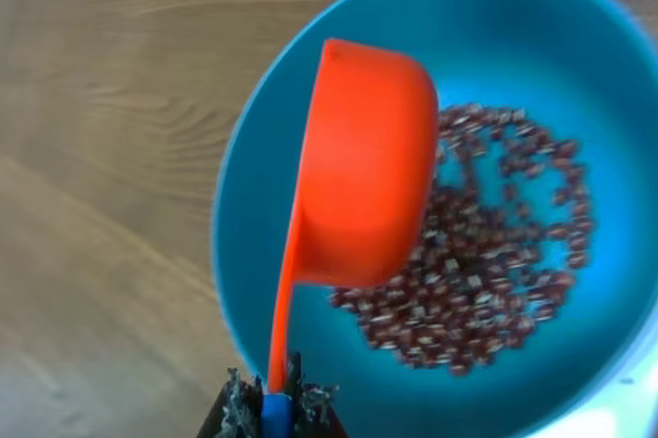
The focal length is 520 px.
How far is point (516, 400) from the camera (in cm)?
16.8
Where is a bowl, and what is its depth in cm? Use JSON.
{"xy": [613, 79], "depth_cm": 15.8}
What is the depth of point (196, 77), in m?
0.436
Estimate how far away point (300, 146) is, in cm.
24.2
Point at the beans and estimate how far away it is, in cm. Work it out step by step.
Location: (484, 280)
Endpoints: (408, 366), (548, 129)
Size in pixels = √((548 − 408)² + (366 − 129)²) = 275 px
True size ≈ 11.0 cm
Distance from the camera = focal length × true size ÷ size in pixels = 520 × 11.0 ÷ 275 = 20.8 cm
